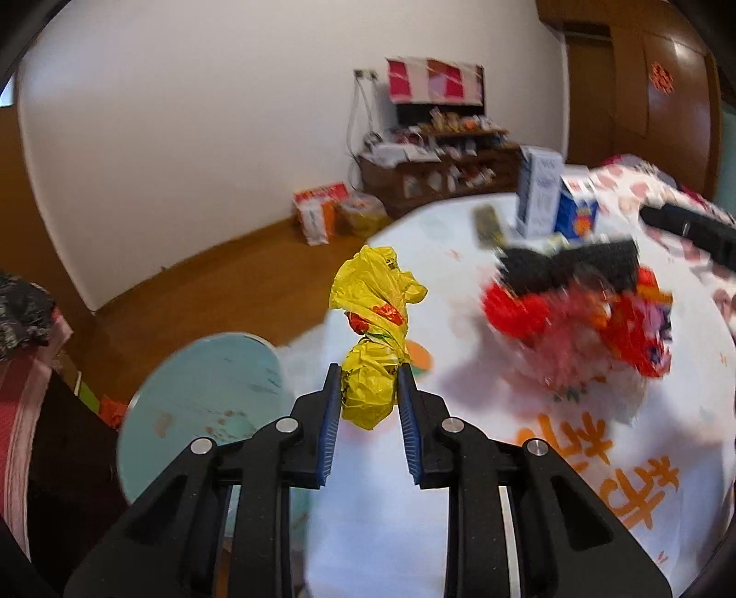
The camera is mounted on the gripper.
Q: Distance of the point at (537, 506) from the lens?
A: Around 1.7 inches
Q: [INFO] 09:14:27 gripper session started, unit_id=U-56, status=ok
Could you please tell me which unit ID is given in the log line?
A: The unit ID in the log line is U-56.
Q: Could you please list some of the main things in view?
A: Gripper, yellow plastic bag, table, round bin, cabinet, boxes
Q: Out of the spot at pixel (540, 226) and the knotted yellow bag at (375, 336), which one is the farther away?
A: The spot at pixel (540, 226)
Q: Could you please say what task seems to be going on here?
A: The gripper seems to be picking up crumpled plastic bags, perhaps to tidy the table.
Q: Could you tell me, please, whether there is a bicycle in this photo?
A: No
Q: Find the depth of the spot at pixel (372, 218).
A: Around 63.2 inches
Q: the depth at the spot at pixel (323, 110)?
A: Around 62.5 inches
